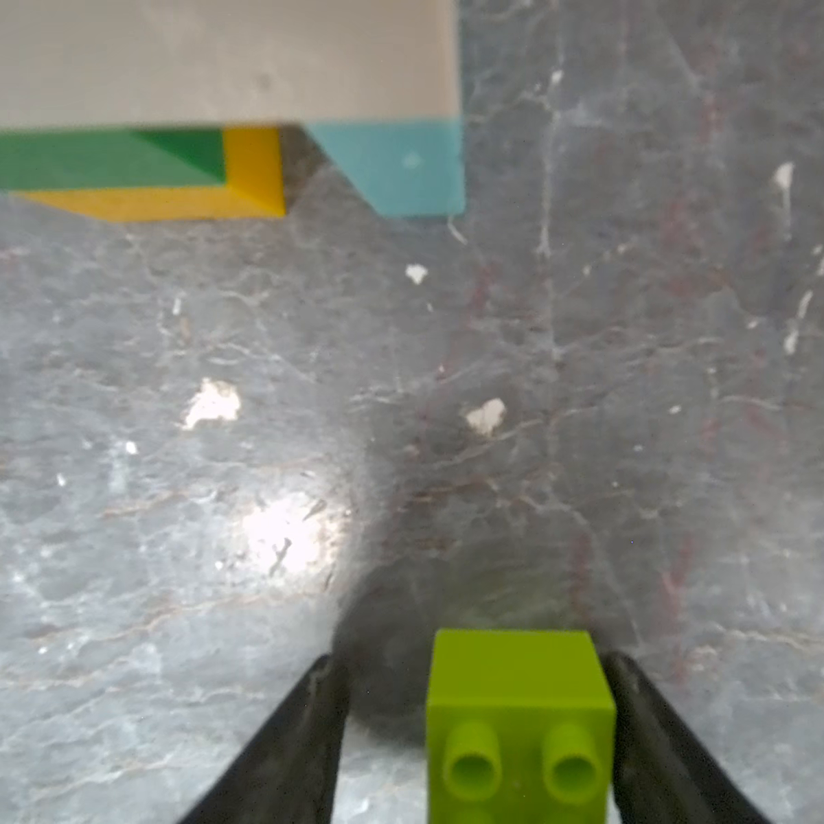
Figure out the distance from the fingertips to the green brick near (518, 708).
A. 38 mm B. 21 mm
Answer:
B
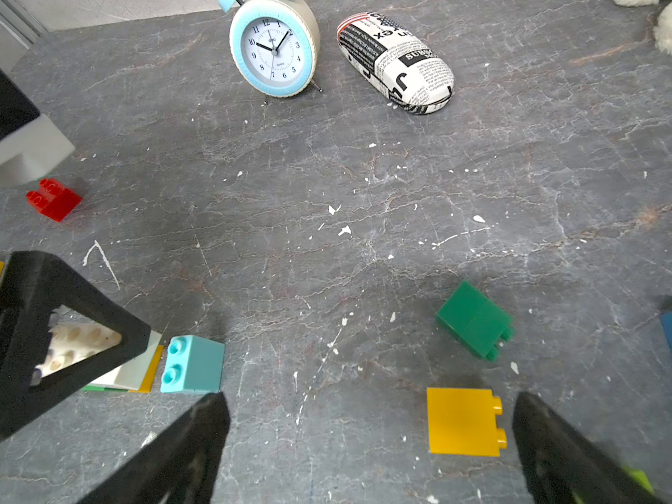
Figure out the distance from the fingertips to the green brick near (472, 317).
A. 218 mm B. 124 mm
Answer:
B
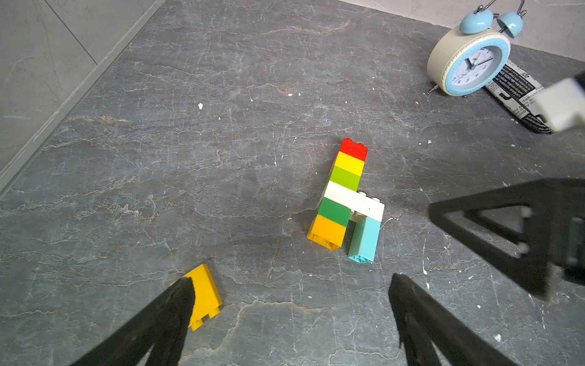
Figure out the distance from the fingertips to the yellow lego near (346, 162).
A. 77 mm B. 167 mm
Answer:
B
